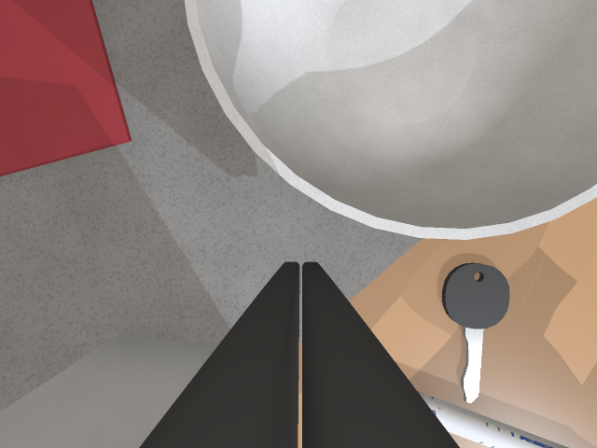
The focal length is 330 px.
The scene depth at the pen seen at (483, 427) is 0.126 m.
The range from the camera to the tile seen at (54, 84) is 0.127 m.
From the viewpoint of this photo, the bowl seen at (414, 105) is 0.129 m away.
In camera coordinates, the key seen at (475, 313) has a depth of 0.132 m.
The vector from the spot at (284, 108) to the key seen at (475, 313) has a length of 0.110 m.
Measured in 3D, the distance from the tile seen at (54, 84) to the spot at (116, 59) is 0.025 m.
